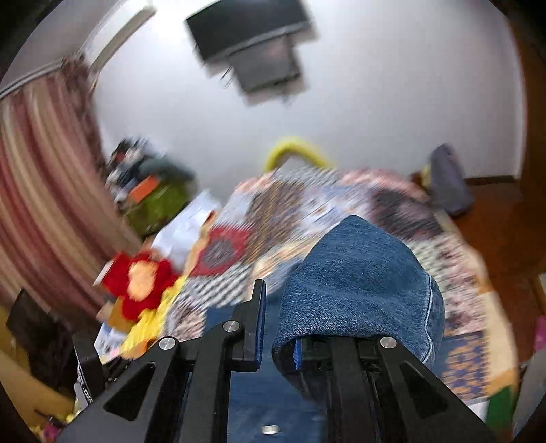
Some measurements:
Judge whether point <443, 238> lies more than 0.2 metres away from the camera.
Yep.
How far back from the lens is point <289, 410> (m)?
Approximately 0.241 metres.
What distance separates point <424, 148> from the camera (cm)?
Approximately 114.4 centimetres.
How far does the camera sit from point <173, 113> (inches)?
Approximately 52.9 inches.
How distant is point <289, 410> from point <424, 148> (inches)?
Approximately 64.4 inches.
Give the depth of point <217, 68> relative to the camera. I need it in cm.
Approximately 107.9 centimetres.
